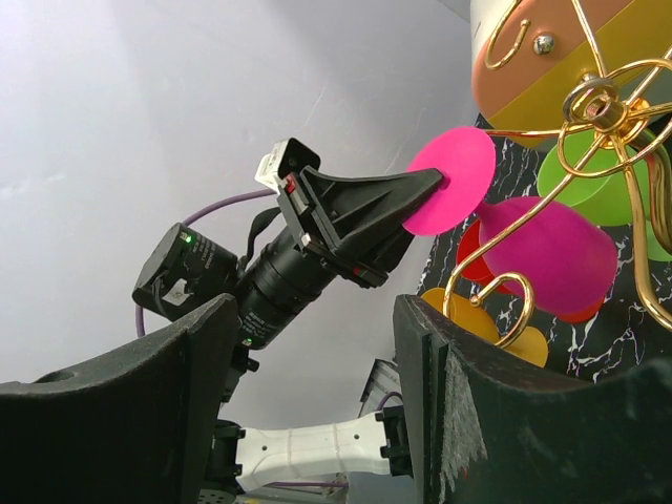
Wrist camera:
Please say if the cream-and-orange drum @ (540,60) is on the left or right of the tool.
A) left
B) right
B
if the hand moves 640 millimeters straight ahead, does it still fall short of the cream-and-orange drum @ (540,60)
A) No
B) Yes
A
